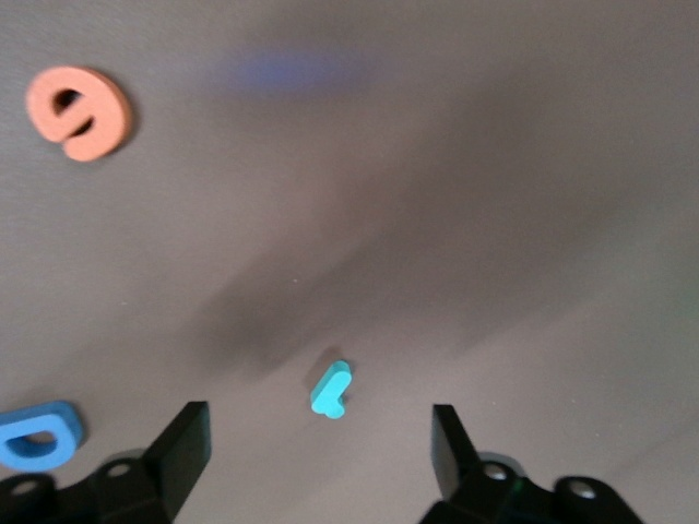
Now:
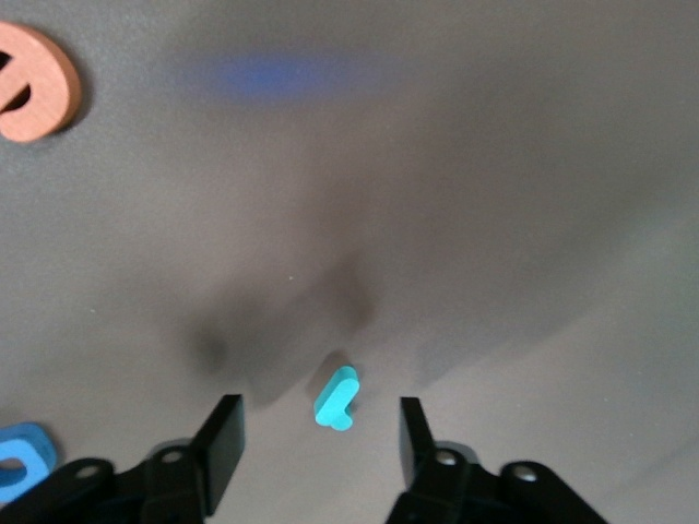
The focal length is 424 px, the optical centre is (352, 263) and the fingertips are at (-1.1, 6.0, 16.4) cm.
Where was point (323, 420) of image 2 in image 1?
[318, 409]
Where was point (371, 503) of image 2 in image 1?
[360, 490]
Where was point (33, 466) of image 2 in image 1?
[63, 440]
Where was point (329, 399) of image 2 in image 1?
[324, 389]
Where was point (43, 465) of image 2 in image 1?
[71, 440]
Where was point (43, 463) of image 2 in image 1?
[71, 437]
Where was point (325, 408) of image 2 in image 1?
[320, 397]
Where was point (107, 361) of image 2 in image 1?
[132, 348]
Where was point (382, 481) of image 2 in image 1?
[370, 470]
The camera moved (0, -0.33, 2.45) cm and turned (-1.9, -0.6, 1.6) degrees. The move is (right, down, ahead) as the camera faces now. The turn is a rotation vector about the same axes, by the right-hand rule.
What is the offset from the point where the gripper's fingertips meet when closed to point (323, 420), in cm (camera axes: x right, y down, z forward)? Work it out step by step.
In image 1: (318, 409)
Lens distortion: small
Without the rotation = (318, 409) rotated by (1.9, 0.6, -1.6) degrees = (327, 394)
Disparity in y = 394 − 420 = -26 px
Pixels from centre = 394 − 263 = 131 px
Depth = (focal length × move down − pixels from centre × move ahead) / disparity = (424 × (-0.33) − 131 × 2.45) / (-26) = (-139.92 − 320.95) / (-26) = -460.87 / (-26) = 17.7 cm
Right of the camera = (x − centre x) × depth / focal length = (323 − 352) × 17.7 / 424 = -1.2 cm
Down from the camera = (y − centre y) × depth / focal length = (420 − 263) × 17.7 / 424 = 6.6 cm
From the fingertips = (right, down, depth) − fingertips = (-1.2, 6.6, 17.7) − (-1.1, 6.0, 16.4) = (-0.1, 0.6, 1.3) cm
Would closing now pinch that exact spot? maybe
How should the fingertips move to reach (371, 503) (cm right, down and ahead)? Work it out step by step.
In image 1: (360, 490)
Lens distortion: small
Without the rotation = (360, 490) rotated by (1.9, 0.6, -1.6) degrees = (370, 472)
Disparity in y = 472 − 503 = -31 px
Pixels from centre = 472 − 263 = 209 px
Depth = (focal length × move down − pixels from centre × move ahead) / disparity = (424 × (-0.33) − 209 × 2.45) / (-31) = (-139.92 − 512.05) / (-31) = -651.97 / (-31) = 21.0 cm
Right of the camera = (x − centre x) × depth / focal length = (371 − 352) × 21.0 / 424 = 0.9 cm
Down from the camera = (y − centre y) × depth / focal length = (503 − 263) × 21.0 / 424 = 11.9 cm
From the fingertips = (right, down, depth) − fingertips = (0.9, 11.9, 21.0) − (-1.1, 6.0, 16.4) = (2.0, 5.9, 4.6) cm
Would closing now pinch that exact spot? no
